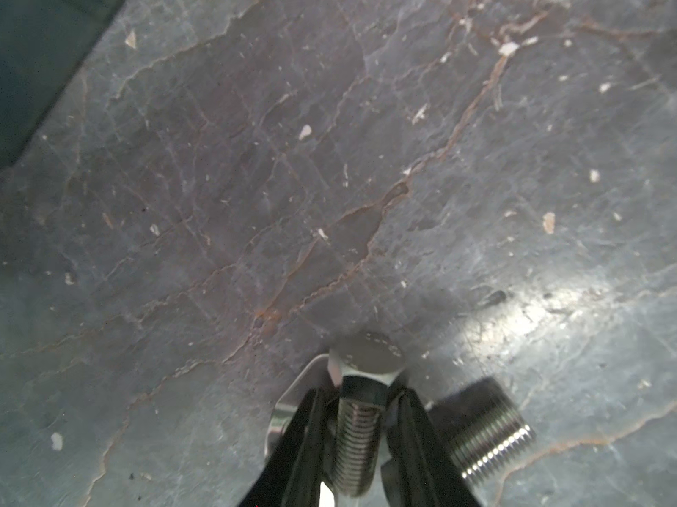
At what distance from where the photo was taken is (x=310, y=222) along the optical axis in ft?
0.347

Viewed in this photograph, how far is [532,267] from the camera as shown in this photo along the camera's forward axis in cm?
9.2

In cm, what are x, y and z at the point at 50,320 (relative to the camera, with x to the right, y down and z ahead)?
(-12.5, 2.7, 13.4)

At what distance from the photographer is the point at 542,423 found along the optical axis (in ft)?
0.318

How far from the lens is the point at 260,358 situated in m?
0.116

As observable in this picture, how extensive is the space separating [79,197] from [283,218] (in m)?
0.088

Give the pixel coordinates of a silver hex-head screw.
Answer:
(357, 434)

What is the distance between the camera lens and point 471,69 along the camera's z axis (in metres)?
0.089

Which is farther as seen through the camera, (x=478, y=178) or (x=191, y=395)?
(x=191, y=395)

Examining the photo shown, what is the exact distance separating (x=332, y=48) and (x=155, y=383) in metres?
0.143

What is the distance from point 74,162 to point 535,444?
205 millimetres

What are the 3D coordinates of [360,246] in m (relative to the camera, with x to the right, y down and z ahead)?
(0.008, -0.003, 0.103)

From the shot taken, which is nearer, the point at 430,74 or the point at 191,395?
the point at 430,74

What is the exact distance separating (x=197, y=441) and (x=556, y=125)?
0.177 m

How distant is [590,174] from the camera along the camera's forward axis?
85 millimetres

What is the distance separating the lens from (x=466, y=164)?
0.304 ft

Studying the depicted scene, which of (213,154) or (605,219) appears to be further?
(213,154)

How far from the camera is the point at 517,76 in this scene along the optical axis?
0.284 ft
